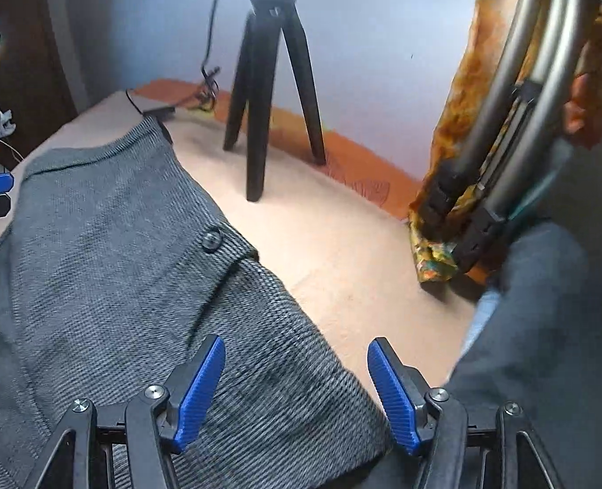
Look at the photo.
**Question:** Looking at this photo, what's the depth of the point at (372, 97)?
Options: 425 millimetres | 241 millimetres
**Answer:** 241 millimetres

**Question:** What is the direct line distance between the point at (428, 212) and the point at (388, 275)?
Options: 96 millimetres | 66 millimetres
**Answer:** 66 millimetres

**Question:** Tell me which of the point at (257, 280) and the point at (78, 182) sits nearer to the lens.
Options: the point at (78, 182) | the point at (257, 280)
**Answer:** the point at (257, 280)

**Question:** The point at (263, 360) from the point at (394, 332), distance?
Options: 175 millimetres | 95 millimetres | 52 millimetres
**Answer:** 95 millimetres

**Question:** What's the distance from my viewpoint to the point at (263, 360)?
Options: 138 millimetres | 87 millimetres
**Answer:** 138 millimetres

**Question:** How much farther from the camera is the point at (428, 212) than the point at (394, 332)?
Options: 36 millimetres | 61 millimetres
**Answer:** 36 millimetres

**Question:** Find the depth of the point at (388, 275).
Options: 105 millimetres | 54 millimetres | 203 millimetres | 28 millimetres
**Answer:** 203 millimetres

